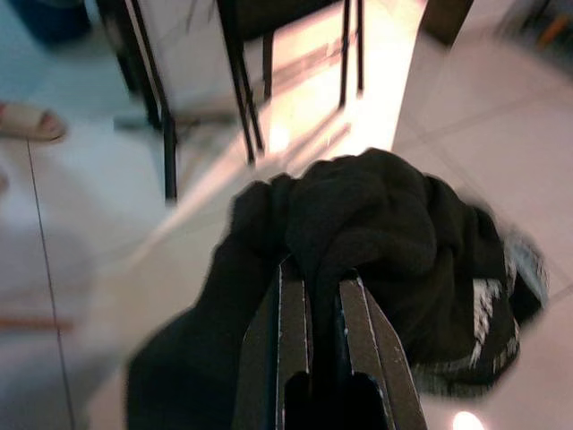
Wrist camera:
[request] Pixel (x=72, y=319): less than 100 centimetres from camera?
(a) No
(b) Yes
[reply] (b) Yes
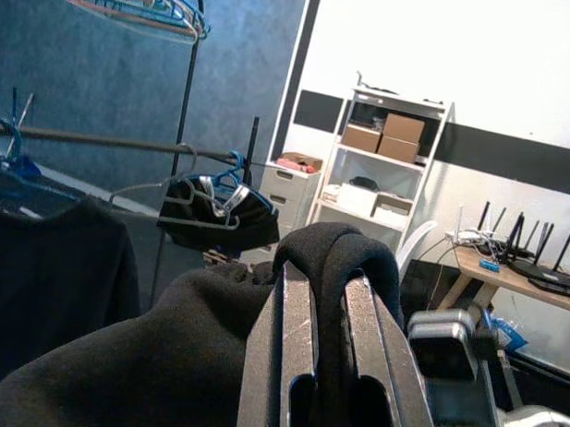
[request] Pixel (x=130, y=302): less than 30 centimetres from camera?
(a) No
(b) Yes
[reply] (a) No
